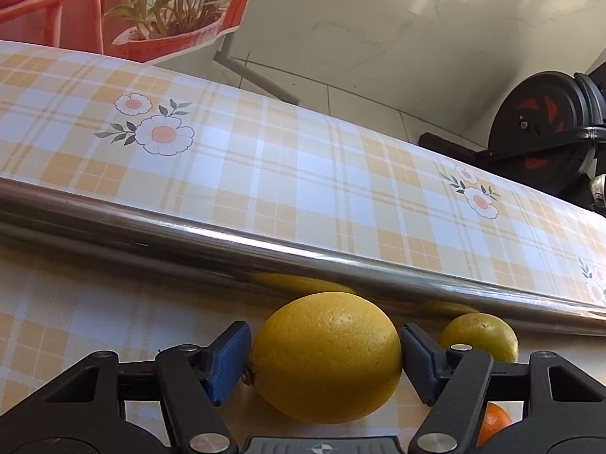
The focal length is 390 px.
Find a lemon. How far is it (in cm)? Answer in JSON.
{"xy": [325, 358], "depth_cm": 12.3}
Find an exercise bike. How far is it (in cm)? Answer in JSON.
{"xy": [555, 140], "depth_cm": 95.2}
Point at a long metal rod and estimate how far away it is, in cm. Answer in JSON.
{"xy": [145, 240], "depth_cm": 15.5}
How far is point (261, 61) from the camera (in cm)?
116.0
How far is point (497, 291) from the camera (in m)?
0.218
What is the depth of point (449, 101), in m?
1.341
